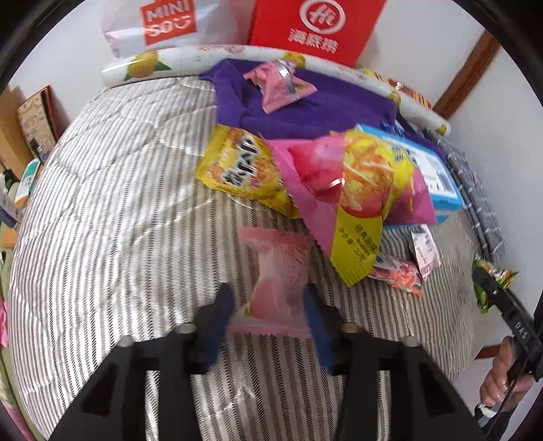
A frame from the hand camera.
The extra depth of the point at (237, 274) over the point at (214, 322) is 6 centimetres.
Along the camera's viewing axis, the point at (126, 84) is 22 centimetres out.
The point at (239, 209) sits 16 centimetres from the camera.
